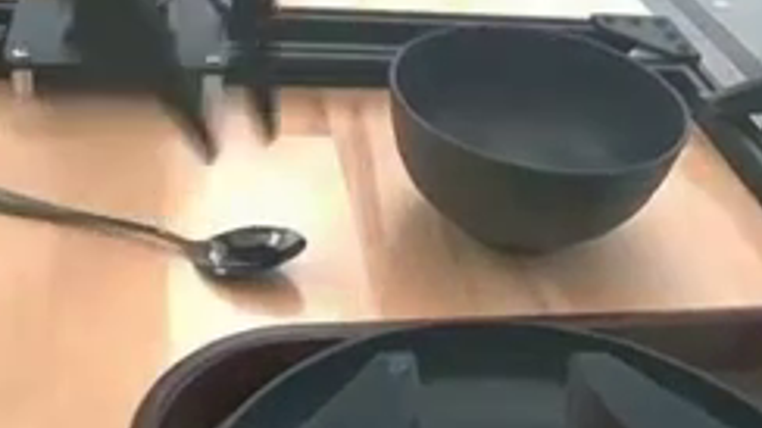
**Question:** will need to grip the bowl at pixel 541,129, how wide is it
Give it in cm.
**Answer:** 14.4 centimeters

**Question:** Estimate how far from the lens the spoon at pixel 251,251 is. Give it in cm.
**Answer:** 46.6 centimeters

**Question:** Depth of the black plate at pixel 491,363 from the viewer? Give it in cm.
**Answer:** 42.2 centimeters

